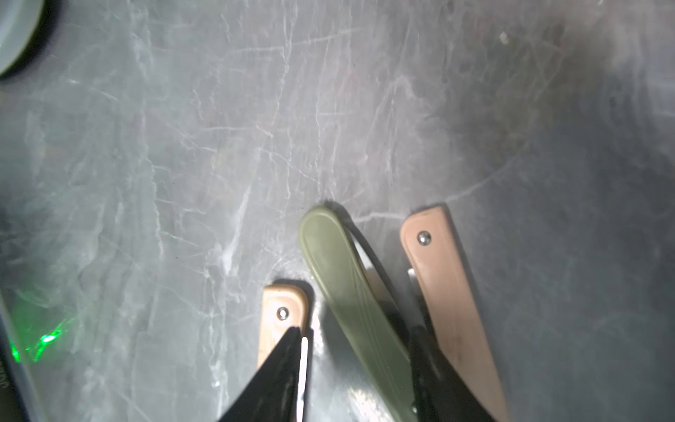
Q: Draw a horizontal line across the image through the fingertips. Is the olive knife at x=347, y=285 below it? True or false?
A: false
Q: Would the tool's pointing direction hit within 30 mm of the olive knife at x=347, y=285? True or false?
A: true
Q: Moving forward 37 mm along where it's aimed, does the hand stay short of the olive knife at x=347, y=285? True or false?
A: false
